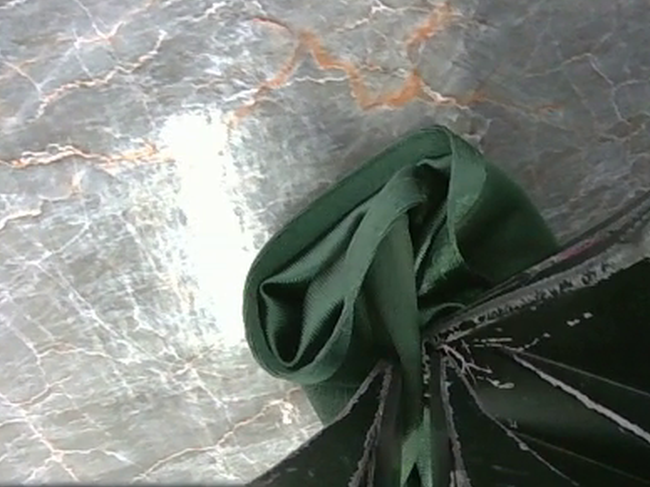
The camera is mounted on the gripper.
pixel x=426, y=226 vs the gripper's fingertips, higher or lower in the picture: higher
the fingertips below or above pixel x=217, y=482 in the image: above
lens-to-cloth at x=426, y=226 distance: 14.9cm
